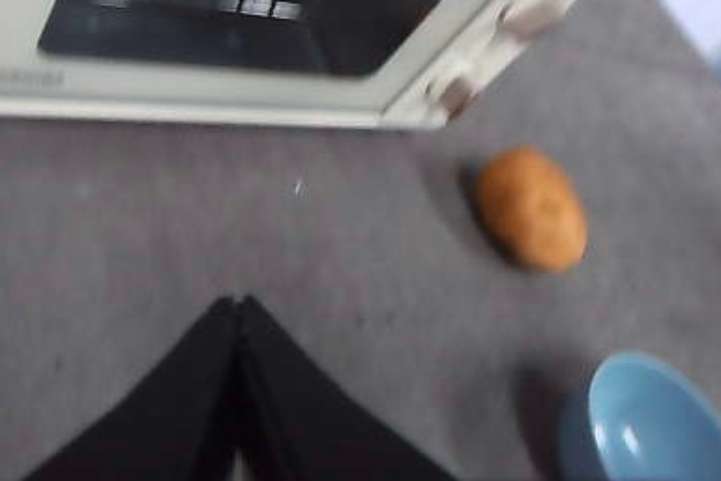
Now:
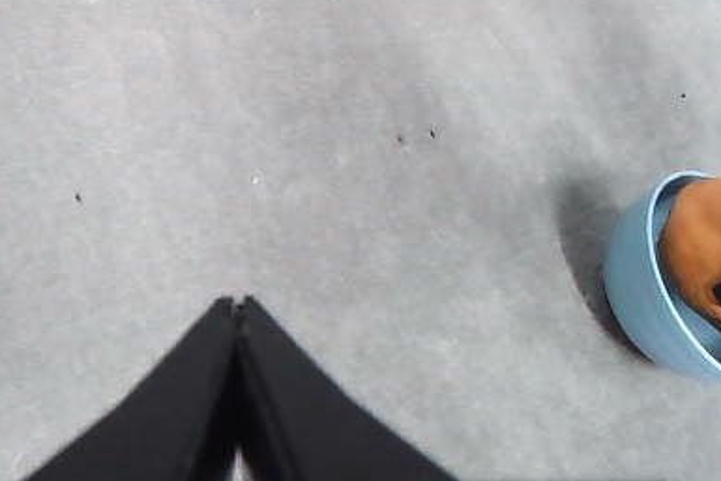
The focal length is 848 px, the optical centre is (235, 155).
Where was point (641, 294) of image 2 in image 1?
[590, 472]
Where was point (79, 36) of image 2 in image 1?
[69, 224]
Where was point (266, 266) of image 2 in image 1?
hidden
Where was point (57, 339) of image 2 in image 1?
out of view
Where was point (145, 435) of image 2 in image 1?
on the gripper
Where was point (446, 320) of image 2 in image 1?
out of view
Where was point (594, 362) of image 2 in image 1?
out of view
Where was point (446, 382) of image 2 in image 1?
out of view
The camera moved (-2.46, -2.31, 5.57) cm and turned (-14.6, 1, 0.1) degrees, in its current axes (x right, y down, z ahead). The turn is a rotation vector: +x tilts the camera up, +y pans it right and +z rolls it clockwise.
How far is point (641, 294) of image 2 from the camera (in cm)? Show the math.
In image 1: (590, 472)
Lens distortion: small
Without the rotation = (590, 472) rotated by (14.6, -1, -0.1) degrees = (553, 241)
Disparity in x = 553 - 641 = -88 px
Pixels from centre = 553 - 235 = 318 px
Depth = (focal length × move right - pixels from centre × move ahead) / disparity = (848 × (-2.46) - 318 × 5.57) / (-88) = (-2086.08 - 1771.26) / (-88) = -3857.34 / (-88) = 43.8 cm
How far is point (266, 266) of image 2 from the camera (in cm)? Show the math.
In image 1: hidden, so can't triangulate
Depth by eye ≈ 39.8 cm
